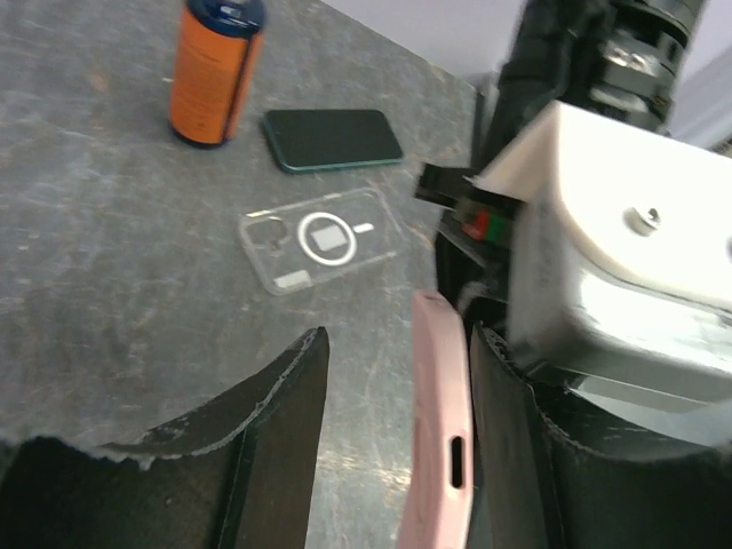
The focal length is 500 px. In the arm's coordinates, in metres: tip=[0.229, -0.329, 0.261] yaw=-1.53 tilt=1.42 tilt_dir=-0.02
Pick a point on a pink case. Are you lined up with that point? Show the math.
Pink case: at (440, 378)
Where the gripper would land if it went straight down: (400, 337)
Offset right in the picture ≈ 0.025 m
Offset up in the picture ≈ -0.003 m
Picture right, in the arm's axes = (cos(yaw), sin(yaw)) = (cos(-1.53), sin(-1.53)) = (0.041, -0.999)
Picture up, in the arm's axes = (-sin(yaw), cos(yaw)) = (0.999, 0.041)
Move = offset right * picture right + offset up * picture up = 0.025 * (0.041, -0.999) + (-0.003) * (0.999, 0.041) = (-0.002, -0.025) m
New position = tip + move = (0.229, -0.329) + (-0.002, -0.025) = (0.227, -0.354) m
Length of the move = sqrt((-0.002)^2 + (-0.025)^2) = 0.025 m
Lined up (within 0.02 m)? 0.025 >= 0.02, so no
